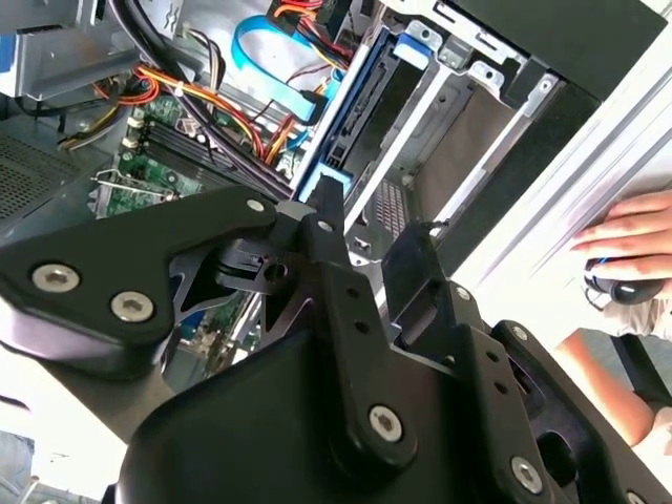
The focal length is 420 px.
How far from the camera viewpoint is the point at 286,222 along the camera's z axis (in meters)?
0.116

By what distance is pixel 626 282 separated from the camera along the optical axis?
1.266 feet

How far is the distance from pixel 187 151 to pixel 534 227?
13.35 inches

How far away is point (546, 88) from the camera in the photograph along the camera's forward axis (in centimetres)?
18.6

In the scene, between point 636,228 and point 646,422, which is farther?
point 646,422

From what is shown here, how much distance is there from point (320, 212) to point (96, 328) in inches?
2.97

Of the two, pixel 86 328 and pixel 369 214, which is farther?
pixel 369 214

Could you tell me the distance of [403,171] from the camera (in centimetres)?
38.6

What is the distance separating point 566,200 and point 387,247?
224mm

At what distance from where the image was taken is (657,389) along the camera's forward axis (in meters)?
0.722

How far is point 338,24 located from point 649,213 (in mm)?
339

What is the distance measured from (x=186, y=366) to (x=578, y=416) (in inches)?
16.42

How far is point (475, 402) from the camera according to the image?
0.079m

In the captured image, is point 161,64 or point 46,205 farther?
point 46,205

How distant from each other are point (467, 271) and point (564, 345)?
0.183 metres

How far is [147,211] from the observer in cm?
8.8

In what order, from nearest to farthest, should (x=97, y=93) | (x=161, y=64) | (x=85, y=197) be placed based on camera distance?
(x=161, y=64) → (x=97, y=93) → (x=85, y=197)

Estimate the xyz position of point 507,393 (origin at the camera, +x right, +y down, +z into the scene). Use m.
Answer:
(0.035, 0.029, 0.083)

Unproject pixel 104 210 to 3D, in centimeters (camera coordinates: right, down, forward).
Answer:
(-22.0, -3.7, 39.5)

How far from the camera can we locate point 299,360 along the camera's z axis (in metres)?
0.075

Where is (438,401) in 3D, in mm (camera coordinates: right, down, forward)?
(20, 30, 82)

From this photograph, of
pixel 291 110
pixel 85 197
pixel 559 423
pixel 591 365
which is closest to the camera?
pixel 559 423

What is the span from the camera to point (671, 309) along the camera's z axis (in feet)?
2.219
